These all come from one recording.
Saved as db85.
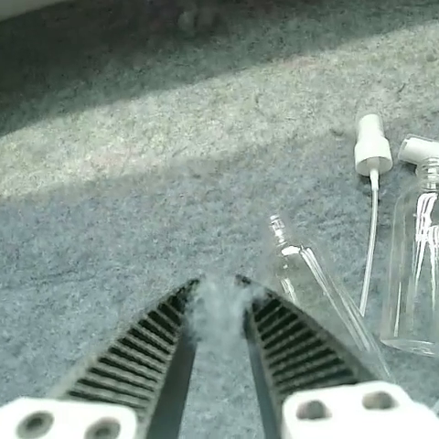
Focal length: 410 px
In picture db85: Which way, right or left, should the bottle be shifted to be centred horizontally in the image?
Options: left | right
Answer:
left
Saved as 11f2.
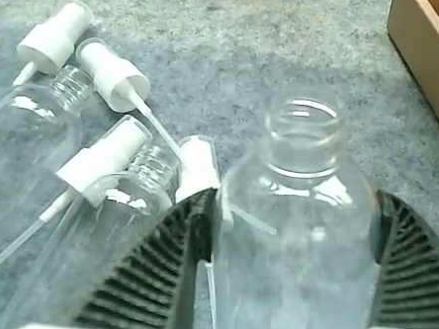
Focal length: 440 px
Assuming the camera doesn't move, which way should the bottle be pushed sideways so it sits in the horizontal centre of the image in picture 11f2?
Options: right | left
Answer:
right
